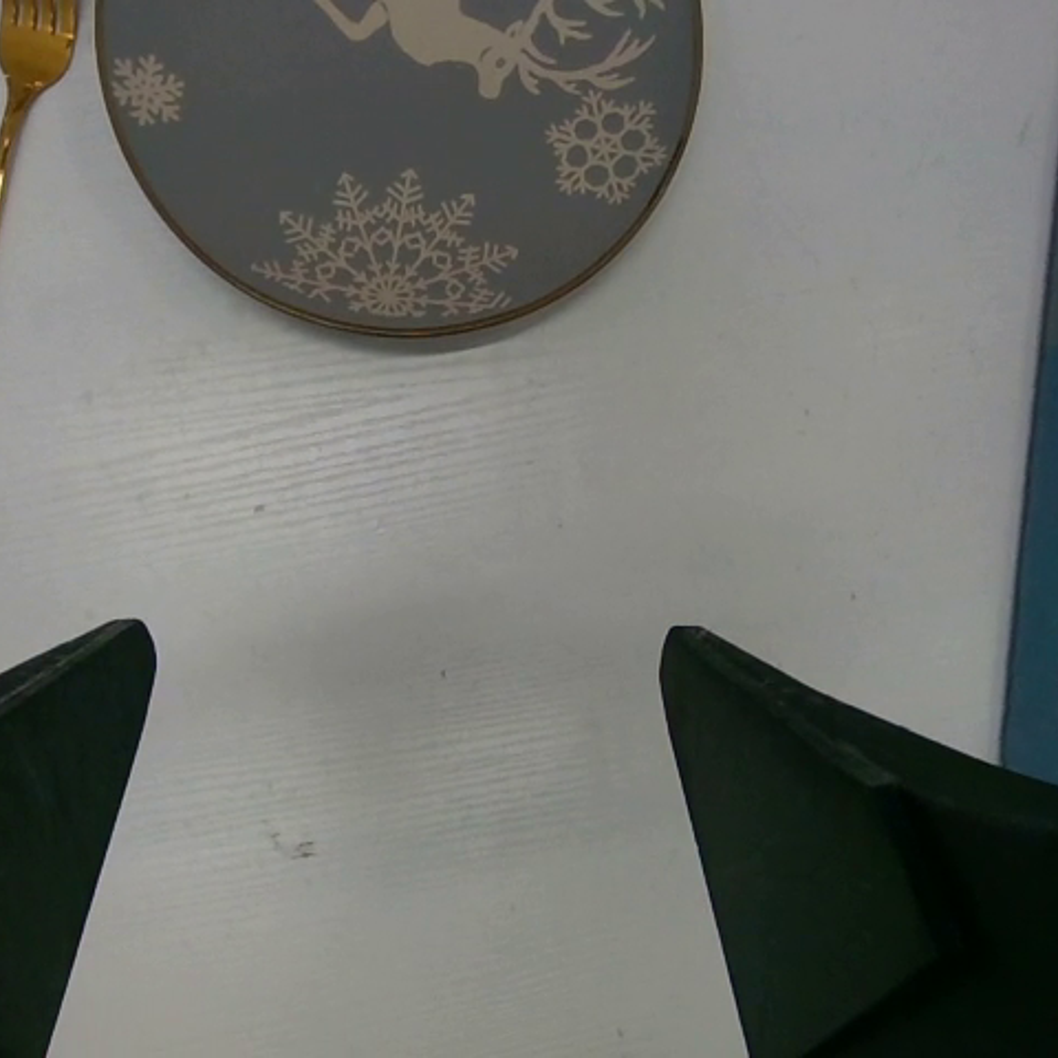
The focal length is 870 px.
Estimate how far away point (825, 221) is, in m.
0.327
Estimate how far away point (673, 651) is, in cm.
14.5
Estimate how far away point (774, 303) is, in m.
0.326
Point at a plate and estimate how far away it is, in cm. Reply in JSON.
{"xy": [391, 166], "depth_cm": 31.2}
